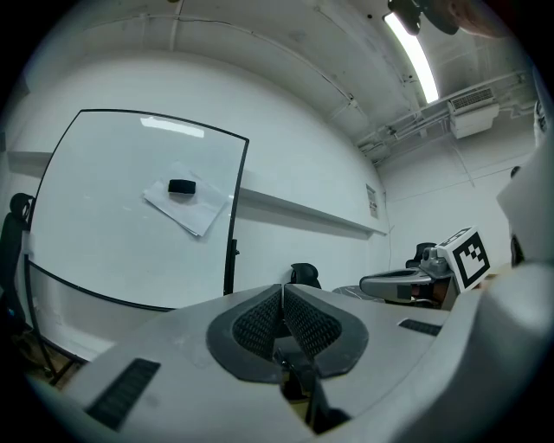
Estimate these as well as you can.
Q1. the camera and pixel <269, 186> less than 2 m apart? Write 1 for yes and 0 for no.
A1. 1

Q2. the camera and pixel <278, 214> less than 0.5 m apart? Write 1 for yes and 0 for no.
A2. 0

Q3. the camera and pixel <391, 144> less than 0.72 m apart? Write 1 for yes and 0 for no.
A3. 0

Q4. the camera and pixel <229, 143> less than 1.2 m apart? Write 1 for yes and 0 for no.
A4. 1

Q5. the camera and pixel <339, 283> less than 0.8 m apart? Write 1 for yes and 0 for no.
A5. 0

